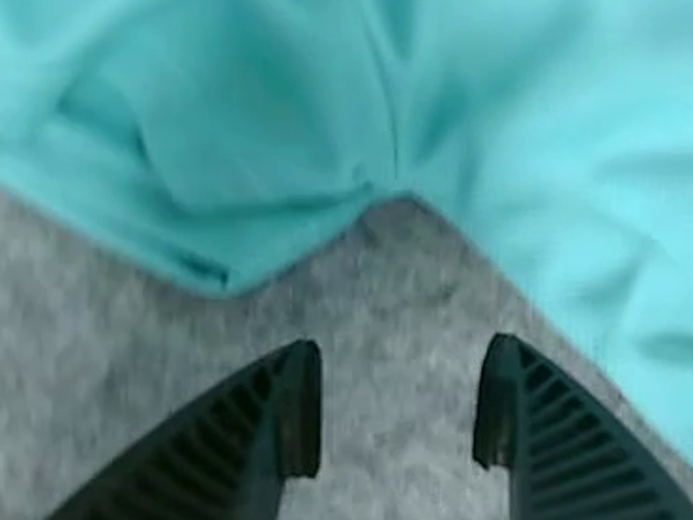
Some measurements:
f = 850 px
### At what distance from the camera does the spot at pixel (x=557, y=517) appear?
Approximately 9.2 centimeters.

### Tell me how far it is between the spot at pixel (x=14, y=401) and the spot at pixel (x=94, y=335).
Approximately 2.1 centimeters.

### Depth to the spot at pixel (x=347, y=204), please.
Approximately 18.7 centimeters.

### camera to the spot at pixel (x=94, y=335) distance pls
Approximately 19.6 centimeters.

